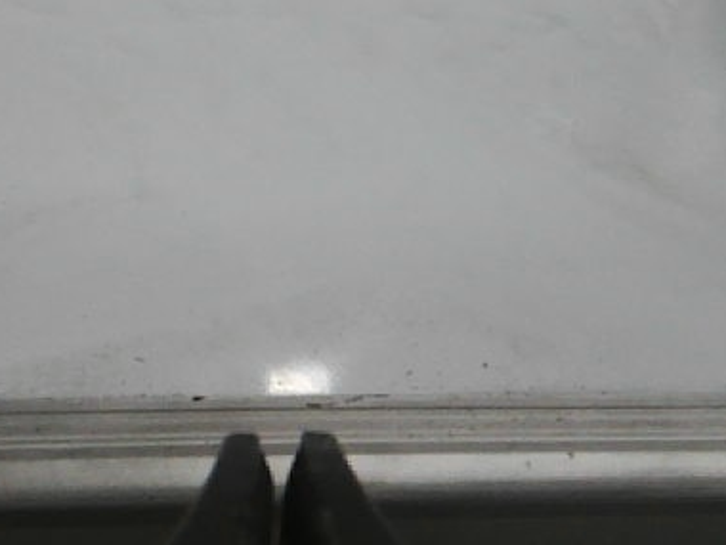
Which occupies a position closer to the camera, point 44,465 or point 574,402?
point 44,465

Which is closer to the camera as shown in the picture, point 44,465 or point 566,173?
point 44,465

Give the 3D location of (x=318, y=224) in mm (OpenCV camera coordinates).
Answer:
(-9, -10, 189)

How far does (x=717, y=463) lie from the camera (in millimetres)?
200

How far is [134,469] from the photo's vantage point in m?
0.180

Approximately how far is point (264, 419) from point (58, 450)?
4.0 cm

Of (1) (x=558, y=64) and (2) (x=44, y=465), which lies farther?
(1) (x=558, y=64)

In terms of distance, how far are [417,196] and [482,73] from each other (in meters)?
0.029

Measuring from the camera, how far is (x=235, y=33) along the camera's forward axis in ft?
0.614

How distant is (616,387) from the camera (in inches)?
7.86

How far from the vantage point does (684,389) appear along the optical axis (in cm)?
20.2

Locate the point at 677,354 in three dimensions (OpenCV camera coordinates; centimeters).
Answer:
(6.4, 1.7, 20.2)

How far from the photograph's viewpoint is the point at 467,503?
191 mm

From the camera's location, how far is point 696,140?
204mm

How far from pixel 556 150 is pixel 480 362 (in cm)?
4.7

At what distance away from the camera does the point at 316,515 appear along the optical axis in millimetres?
92

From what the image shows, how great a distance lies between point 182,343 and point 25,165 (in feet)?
0.153

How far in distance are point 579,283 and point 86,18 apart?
4.46 inches

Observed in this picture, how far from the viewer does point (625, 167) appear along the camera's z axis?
201 mm

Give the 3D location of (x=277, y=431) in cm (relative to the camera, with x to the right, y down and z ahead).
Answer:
(-1.7, 3.1, 18.6)

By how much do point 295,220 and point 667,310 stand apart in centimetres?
7.9
